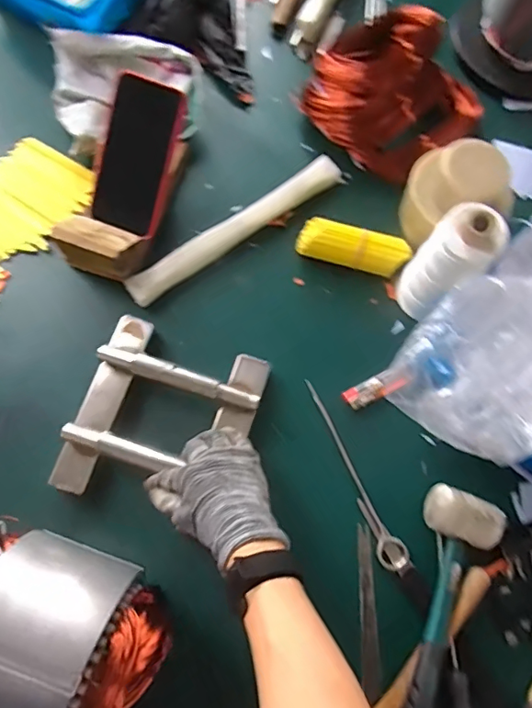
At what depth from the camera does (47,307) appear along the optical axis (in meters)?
0.60

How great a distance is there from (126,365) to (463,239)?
0.36 meters

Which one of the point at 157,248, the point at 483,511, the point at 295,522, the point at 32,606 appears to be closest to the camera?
the point at 32,606

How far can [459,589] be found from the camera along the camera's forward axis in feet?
1.62

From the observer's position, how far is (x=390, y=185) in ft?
2.28

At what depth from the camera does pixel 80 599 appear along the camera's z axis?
392 millimetres

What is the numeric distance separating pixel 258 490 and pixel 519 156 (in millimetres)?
568

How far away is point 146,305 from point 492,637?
518 mm

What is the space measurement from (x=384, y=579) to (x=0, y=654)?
354 millimetres

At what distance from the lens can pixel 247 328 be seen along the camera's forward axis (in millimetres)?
604

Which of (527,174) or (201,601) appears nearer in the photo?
(201,601)

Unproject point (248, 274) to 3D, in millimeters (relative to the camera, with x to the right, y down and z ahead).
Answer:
(-21, -96, 626)

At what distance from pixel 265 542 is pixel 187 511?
3.37 inches

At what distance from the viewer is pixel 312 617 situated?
13.72 inches

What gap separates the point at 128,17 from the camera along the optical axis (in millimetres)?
684

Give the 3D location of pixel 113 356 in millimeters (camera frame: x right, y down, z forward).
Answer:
(-161, 4, 545)

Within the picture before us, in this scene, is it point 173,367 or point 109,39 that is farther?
point 109,39

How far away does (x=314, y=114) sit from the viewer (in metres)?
0.67

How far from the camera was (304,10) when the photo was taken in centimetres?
71.3

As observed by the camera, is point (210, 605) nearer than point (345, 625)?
No

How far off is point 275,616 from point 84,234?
429 mm

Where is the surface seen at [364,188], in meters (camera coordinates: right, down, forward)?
(0.131, -0.219, 0.685)

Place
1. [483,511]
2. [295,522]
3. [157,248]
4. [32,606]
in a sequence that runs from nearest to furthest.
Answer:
[32,606]
[483,511]
[295,522]
[157,248]
